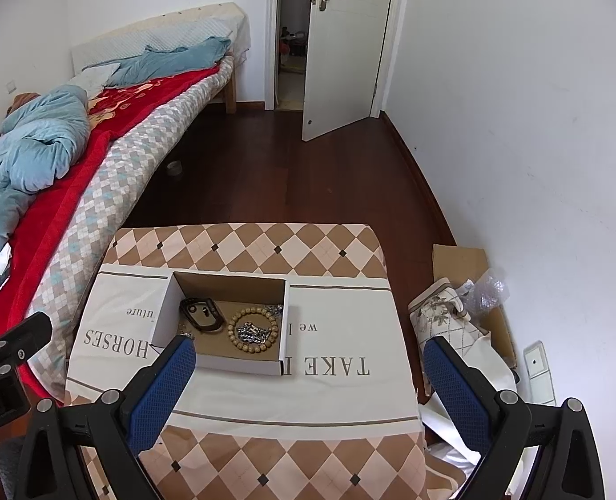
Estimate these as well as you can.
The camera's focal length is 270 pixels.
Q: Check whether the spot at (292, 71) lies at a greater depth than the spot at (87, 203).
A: Yes.
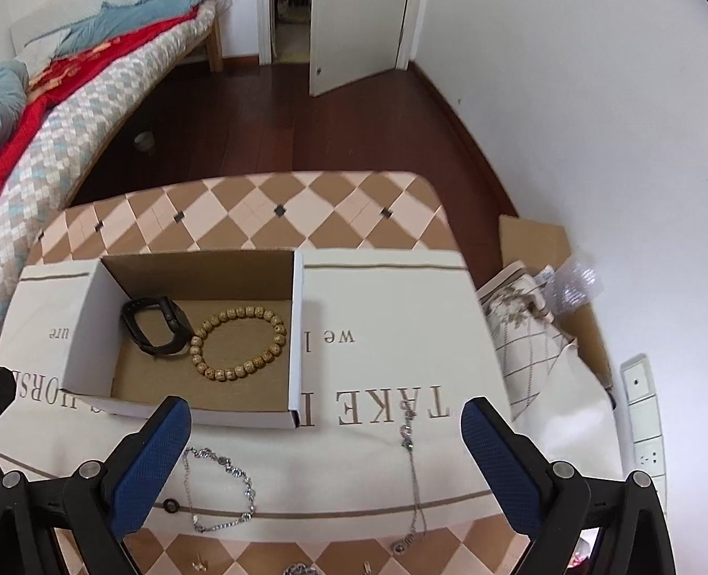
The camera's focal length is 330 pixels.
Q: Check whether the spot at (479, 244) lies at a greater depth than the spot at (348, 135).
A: No.
